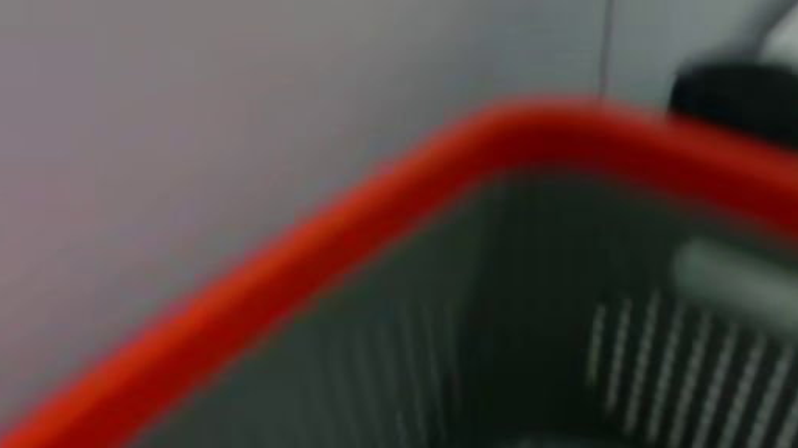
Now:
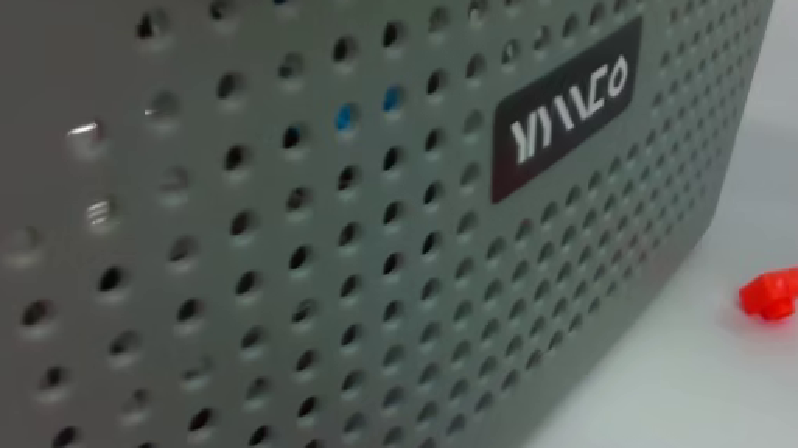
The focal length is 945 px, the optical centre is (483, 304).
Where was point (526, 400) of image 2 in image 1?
out of view
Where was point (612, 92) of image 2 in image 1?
out of view
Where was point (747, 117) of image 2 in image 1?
out of view
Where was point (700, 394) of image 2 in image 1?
out of view
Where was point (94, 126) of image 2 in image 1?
out of view
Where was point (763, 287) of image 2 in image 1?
out of view
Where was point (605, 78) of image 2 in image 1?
out of view
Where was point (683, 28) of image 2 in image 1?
out of view
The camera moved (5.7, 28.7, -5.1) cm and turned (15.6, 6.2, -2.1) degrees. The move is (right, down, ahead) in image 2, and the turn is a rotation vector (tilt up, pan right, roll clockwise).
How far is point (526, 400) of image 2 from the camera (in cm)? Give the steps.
Same point in image 1: out of view, so can't triangulate
Estimated depth: about 23.9 cm
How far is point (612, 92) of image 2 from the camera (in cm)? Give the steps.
Same point in image 1: out of view, so can't triangulate
Estimated depth: about 21.1 cm
